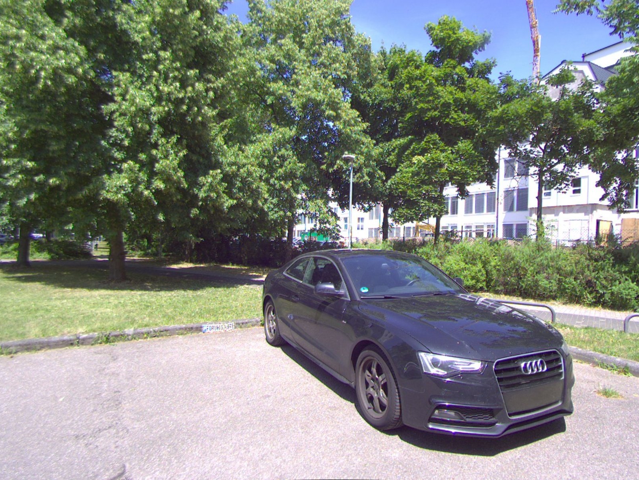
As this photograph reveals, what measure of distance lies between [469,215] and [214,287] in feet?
165

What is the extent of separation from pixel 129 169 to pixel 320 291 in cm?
757

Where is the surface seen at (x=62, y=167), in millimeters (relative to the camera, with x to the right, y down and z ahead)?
(-6167, -1686, 9830)

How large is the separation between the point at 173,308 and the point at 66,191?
4.73 metres

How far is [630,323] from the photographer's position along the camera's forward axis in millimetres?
7444

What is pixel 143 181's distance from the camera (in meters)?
10.2

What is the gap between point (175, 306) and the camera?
26.2 ft

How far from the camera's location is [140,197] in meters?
10.1

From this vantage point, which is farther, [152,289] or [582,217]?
[582,217]

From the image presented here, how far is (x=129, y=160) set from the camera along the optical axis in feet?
31.5

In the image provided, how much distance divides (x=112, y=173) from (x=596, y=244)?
13090 mm

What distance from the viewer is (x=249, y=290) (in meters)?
10.9

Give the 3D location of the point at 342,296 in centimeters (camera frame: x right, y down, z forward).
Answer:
(24, 54, 392)

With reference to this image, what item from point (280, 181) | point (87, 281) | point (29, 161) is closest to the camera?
point (29, 161)

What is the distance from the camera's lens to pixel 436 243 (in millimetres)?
14157

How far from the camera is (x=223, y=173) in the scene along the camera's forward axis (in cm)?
1190

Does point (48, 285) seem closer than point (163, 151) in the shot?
No

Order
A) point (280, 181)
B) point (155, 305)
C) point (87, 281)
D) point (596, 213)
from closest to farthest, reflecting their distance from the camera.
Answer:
point (155, 305) < point (87, 281) < point (280, 181) < point (596, 213)

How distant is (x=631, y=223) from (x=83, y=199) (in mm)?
45525

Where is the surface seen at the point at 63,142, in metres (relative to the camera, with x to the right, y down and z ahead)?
(-6.20, -2.28, 9.91)

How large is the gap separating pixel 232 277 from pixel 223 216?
2557 millimetres

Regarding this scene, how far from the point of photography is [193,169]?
456 inches

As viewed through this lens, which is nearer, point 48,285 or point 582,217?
point 48,285
